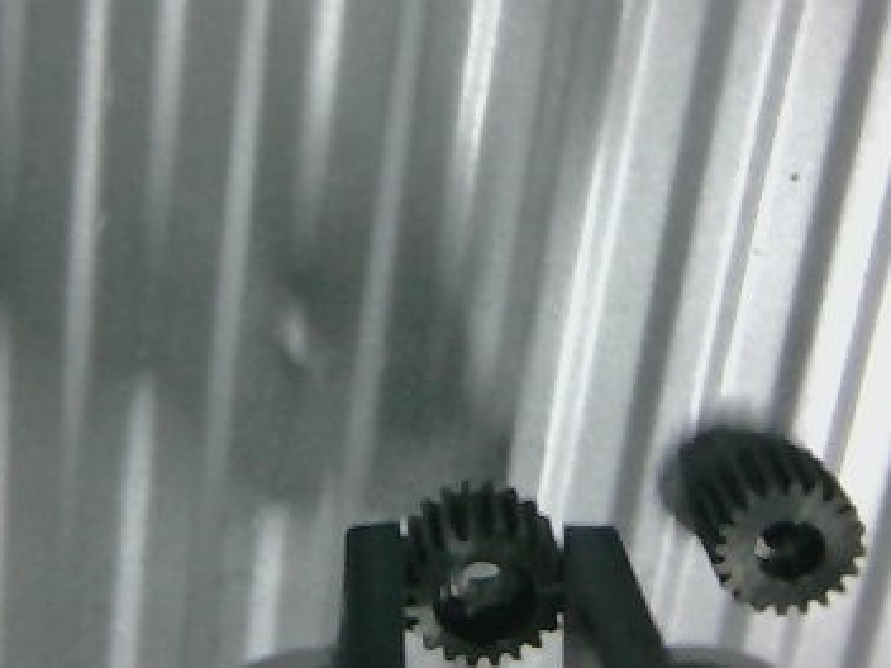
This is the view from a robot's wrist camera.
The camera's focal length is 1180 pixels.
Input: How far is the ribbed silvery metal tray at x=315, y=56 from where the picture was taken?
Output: approximately 156 millimeters
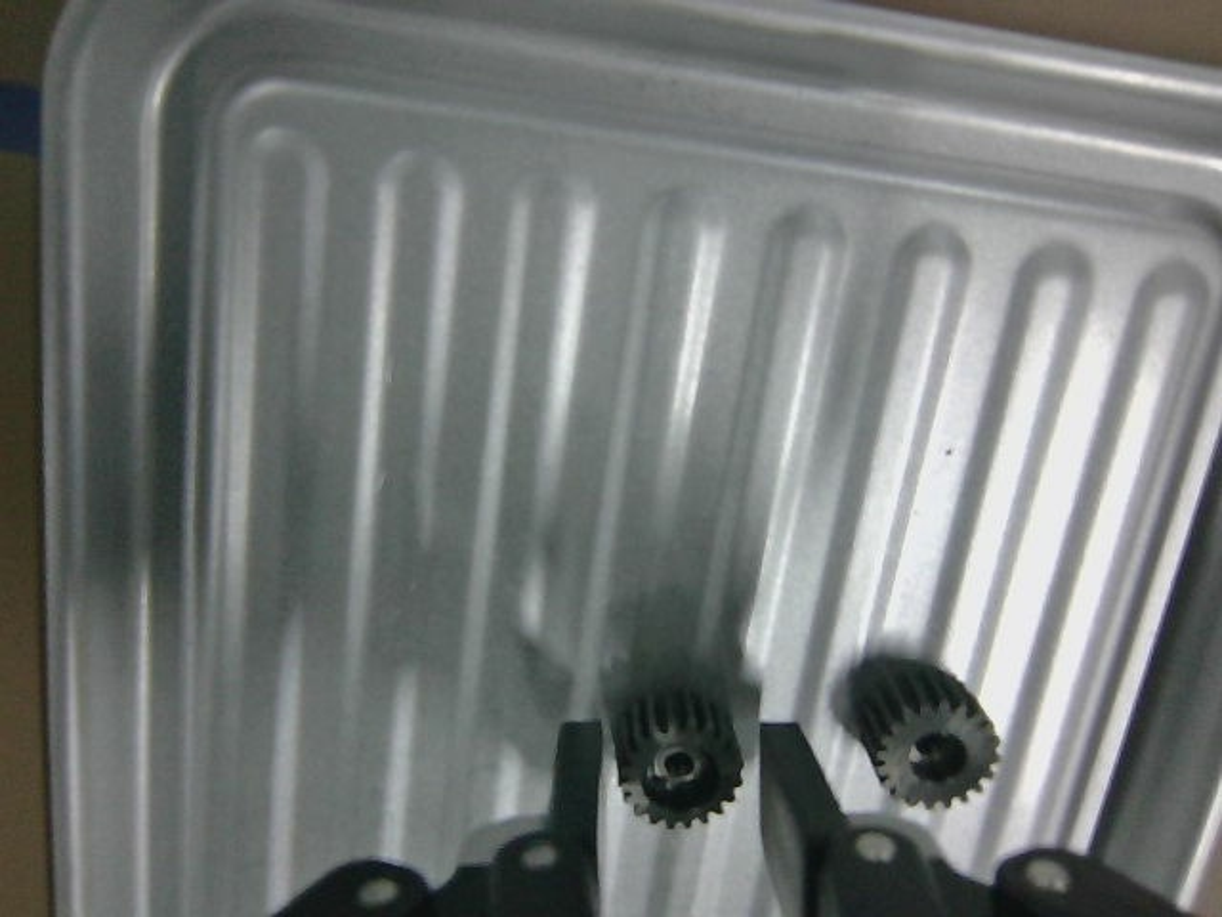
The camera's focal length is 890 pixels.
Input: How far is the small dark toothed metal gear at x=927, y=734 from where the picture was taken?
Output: approximately 154 millimeters
